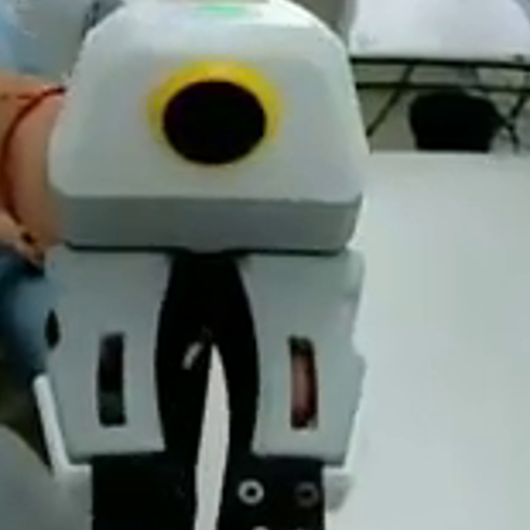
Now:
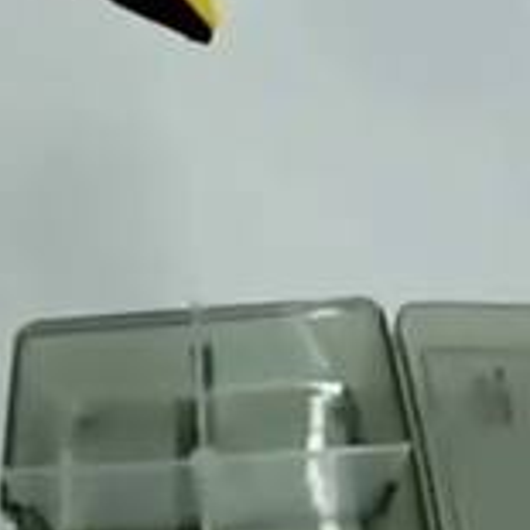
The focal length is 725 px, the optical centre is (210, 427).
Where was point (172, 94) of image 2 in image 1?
[390, 461]
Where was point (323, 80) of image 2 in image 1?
[506, 453]
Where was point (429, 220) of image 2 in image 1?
out of view
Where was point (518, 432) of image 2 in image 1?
out of view
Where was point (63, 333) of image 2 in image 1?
out of view
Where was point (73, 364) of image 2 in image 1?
out of view
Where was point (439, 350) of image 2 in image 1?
out of view
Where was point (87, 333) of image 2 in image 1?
out of view
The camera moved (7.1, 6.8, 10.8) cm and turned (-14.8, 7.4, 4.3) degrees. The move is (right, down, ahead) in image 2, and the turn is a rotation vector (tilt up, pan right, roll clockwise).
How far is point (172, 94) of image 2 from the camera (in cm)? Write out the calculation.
Same point in image 1: (390, 461)
Lens distortion: too large to triangulate
Estimated depth: about 33.9 cm
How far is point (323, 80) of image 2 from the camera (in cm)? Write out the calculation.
Same point in image 1: (506, 453)
Lens distortion: too large to triangulate
Estimated depth: about 34.0 cm
